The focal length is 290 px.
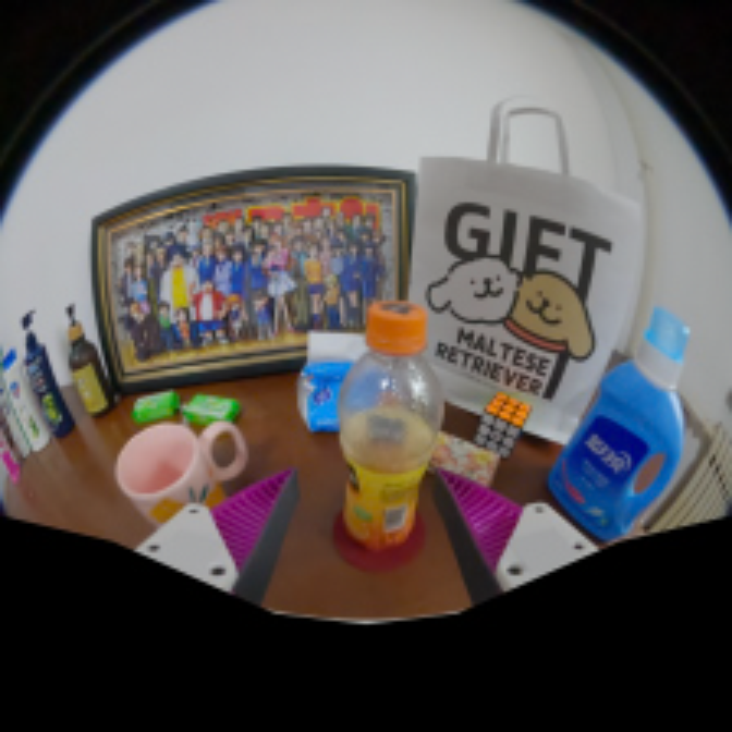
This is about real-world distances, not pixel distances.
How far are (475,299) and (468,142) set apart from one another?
43.8 centimetres

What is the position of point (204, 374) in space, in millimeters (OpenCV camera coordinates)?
(-285, 17, 440)

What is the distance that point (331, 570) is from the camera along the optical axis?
0.205m

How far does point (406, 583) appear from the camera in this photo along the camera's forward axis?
194mm

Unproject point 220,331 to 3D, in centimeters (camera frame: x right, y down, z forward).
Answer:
(-24.9, -5.6, 43.7)

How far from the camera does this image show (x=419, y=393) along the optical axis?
0.151m

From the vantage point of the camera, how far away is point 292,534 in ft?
0.773

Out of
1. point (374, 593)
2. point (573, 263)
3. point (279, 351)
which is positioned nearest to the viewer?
point (374, 593)

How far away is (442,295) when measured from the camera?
0.377 metres

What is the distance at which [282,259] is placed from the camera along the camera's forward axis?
43.3 cm

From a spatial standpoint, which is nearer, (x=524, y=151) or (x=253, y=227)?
(x=253, y=227)

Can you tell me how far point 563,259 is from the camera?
25.2 cm

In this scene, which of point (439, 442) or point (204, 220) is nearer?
point (439, 442)

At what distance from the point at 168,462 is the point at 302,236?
1.265 feet

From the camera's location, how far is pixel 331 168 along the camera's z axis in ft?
1.250

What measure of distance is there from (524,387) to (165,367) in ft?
1.907

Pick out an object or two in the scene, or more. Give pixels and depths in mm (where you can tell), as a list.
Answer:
- framed group photograph [253,279]: 428 mm
- pink mug [165,472]: 225 mm
- small plastic bottle [387,432]: 150 mm
- blue detergent bottle [625,432]
- white gift bag [524,279]: 295 mm
- blue-and-white pack [328,387]: 350 mm

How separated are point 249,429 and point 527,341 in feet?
1.268
